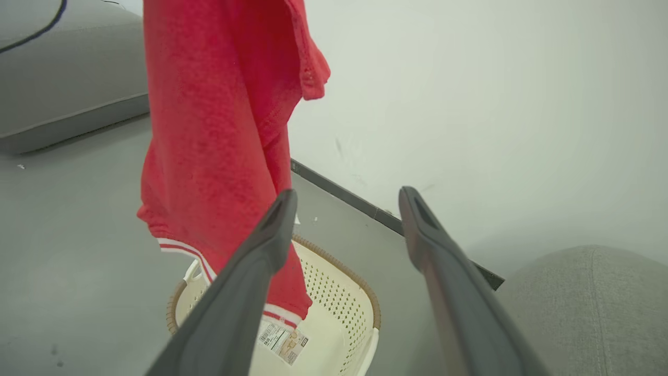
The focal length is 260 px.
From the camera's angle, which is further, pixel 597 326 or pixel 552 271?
pixel 552 271

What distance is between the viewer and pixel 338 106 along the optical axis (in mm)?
604

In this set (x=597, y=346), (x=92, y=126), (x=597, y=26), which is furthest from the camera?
(x=92, y=126)

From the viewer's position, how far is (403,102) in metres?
0.51

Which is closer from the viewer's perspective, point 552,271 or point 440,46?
point 552,271

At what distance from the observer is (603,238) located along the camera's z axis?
0.41m

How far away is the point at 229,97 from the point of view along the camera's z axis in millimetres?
148

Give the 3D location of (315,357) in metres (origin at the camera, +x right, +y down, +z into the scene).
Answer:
(-0.033, 0.309, 0.458)

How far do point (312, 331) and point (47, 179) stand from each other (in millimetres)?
822

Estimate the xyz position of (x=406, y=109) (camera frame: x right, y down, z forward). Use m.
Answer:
(0.144, -0.151, 0.513)

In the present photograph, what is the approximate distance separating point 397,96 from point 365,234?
13.91 inches

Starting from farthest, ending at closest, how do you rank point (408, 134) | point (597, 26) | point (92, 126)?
1. point (92, 126)
2. point (408, 134)
3. point (597, 26)

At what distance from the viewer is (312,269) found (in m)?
0.48

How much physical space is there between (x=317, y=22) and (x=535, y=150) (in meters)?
0.48

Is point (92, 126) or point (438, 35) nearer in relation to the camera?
point (438, 35)

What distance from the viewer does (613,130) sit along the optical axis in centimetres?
34.5

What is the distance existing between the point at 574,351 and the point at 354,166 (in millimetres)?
517

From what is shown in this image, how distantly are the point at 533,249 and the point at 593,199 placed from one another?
14.6 cm

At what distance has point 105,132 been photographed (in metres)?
0.86

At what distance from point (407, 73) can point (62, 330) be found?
2.575ft

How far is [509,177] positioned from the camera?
460mm

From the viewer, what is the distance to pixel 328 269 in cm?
45.7

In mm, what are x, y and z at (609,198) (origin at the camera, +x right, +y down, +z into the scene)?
(431, 20, 384)
